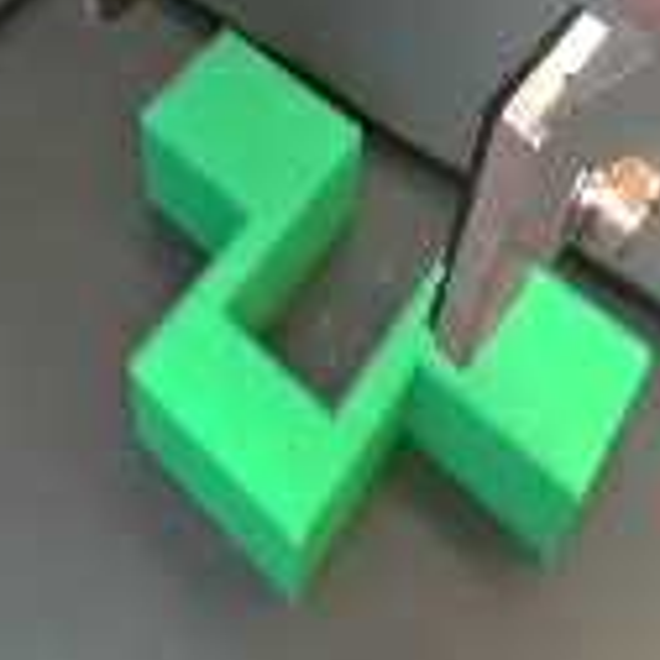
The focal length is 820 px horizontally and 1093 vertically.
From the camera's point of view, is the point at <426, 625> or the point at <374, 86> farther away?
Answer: the point at <374, 86>
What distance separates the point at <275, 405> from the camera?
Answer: 224 millimetres or so.
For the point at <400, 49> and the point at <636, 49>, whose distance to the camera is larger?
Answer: The point at <400, 49> is the farther one.
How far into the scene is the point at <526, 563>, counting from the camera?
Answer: Roughly 245 millimetres.
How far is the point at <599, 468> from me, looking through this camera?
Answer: 261 millimetres.
